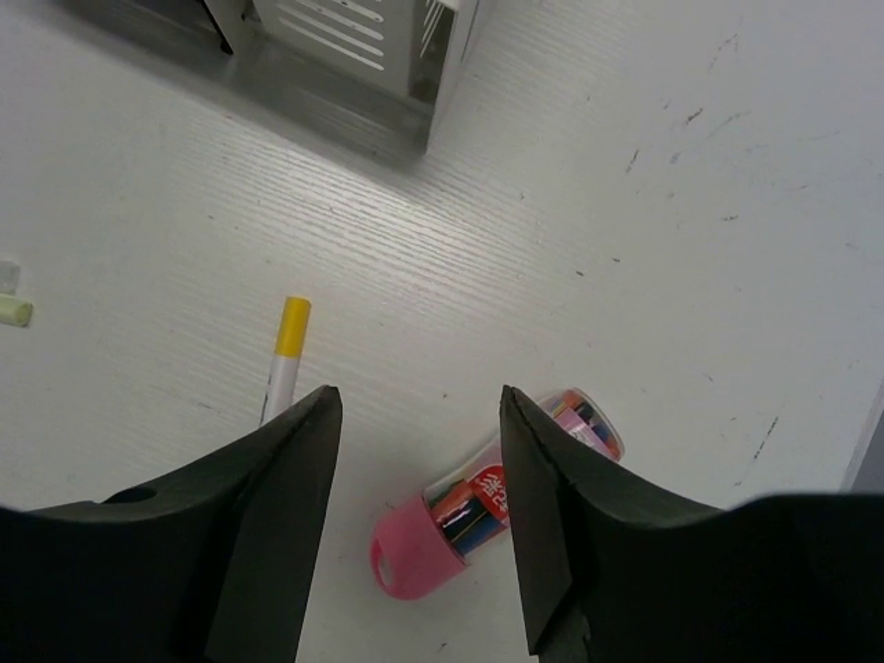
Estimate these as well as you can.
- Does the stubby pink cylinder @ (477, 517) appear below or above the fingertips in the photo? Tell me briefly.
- In the photo, the stubby pink cylinder @ (477, 517) is below the fingertips.
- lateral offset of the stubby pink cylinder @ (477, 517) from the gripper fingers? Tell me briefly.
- Probably 2.2 cm to the right.
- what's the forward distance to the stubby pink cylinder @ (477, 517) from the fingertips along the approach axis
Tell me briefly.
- 1.3 cm along the approach axis.
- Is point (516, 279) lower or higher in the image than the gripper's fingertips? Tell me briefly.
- In the image, point (516, 279) appears higher than the gripper's fingertips.
